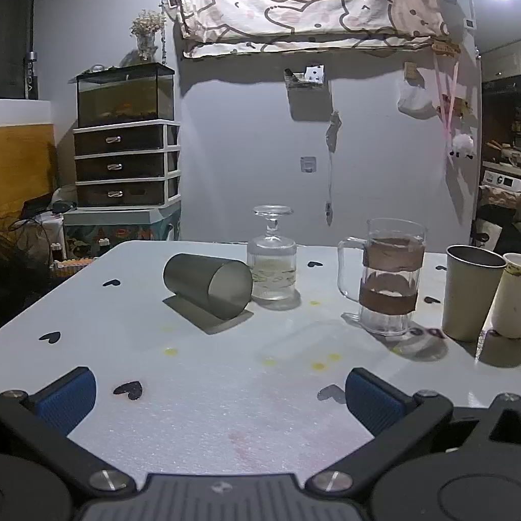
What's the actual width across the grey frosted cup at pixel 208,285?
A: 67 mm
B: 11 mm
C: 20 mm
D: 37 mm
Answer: A
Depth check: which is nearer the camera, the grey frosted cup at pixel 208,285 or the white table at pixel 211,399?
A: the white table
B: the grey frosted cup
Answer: A
